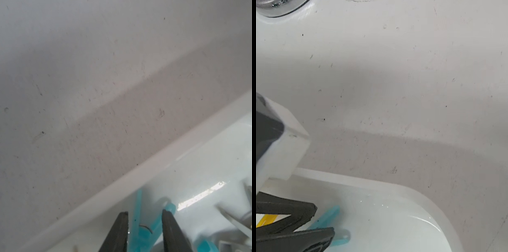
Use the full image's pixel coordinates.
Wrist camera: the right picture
The camera sees the spot at (294, 27) at a depth of 32.7 centimetres.
The camera sees the spot at (359, 250) at a depth of 22.9 centimetres.
The camera sees the spot at (271, 133) at a depth of 13.0 centimetres.
The camera sees the spot at (355, 43) at a depth of 28.9 centimetres.
